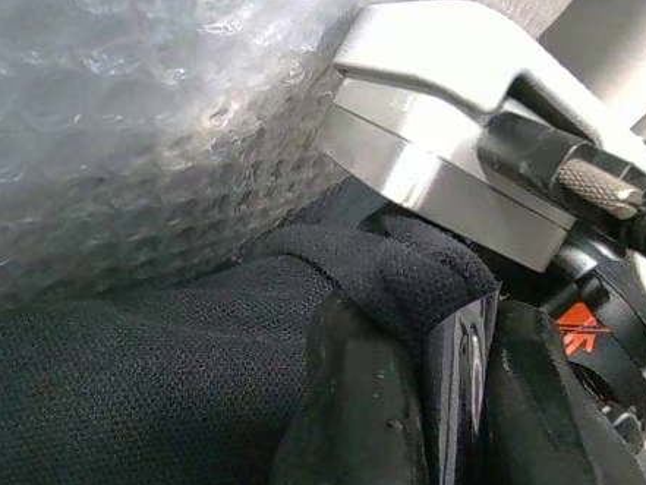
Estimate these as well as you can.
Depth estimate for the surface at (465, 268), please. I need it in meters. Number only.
0.075

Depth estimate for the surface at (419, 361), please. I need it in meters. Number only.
0.071

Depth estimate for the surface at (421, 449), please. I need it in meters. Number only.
0.061

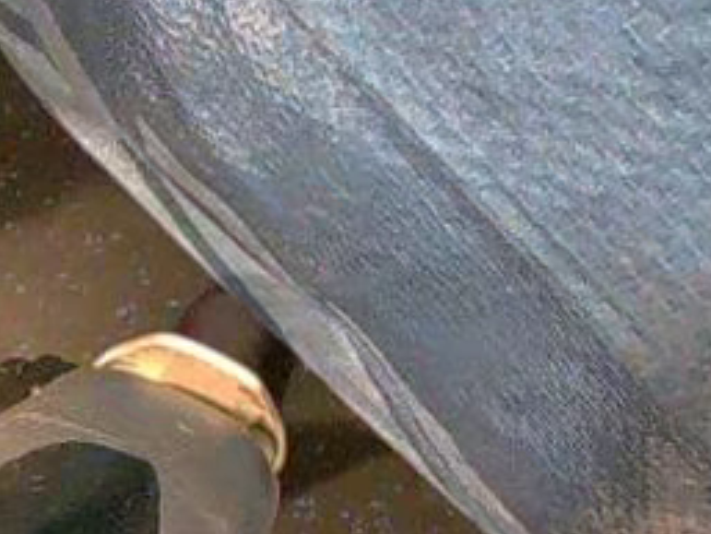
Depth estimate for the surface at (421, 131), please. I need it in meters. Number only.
0.118

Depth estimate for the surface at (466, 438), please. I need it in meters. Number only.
0.204

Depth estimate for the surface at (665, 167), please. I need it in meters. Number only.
0.091

